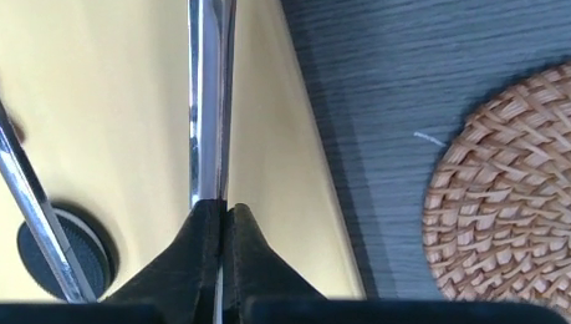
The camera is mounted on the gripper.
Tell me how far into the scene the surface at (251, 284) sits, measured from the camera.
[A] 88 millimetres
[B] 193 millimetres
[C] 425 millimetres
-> A
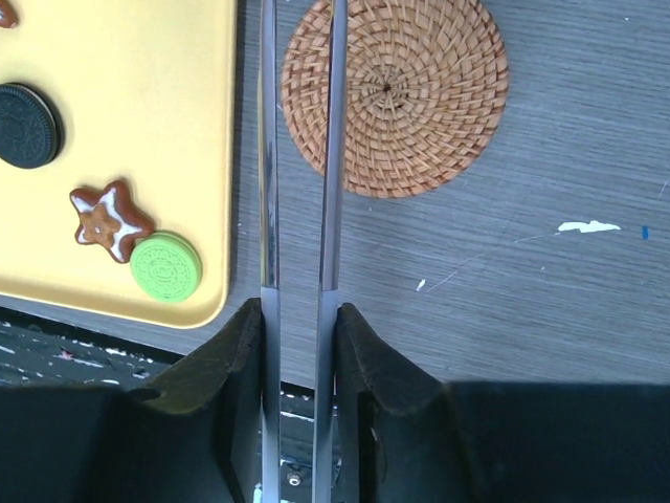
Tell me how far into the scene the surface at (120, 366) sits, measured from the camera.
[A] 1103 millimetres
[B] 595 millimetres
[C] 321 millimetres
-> C
